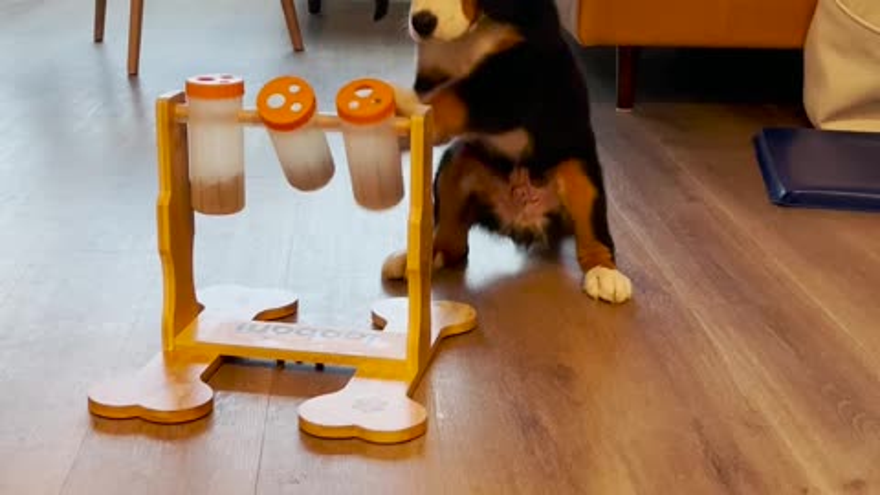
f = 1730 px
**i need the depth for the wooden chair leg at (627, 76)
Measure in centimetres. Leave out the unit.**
316

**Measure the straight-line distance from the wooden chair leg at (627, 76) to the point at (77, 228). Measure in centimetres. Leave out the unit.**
122

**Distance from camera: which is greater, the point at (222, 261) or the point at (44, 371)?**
point at (222, 261)

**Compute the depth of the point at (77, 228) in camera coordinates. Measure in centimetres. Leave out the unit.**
230

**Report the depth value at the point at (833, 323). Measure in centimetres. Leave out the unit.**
204

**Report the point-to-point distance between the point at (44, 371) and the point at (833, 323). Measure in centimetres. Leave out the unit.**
91

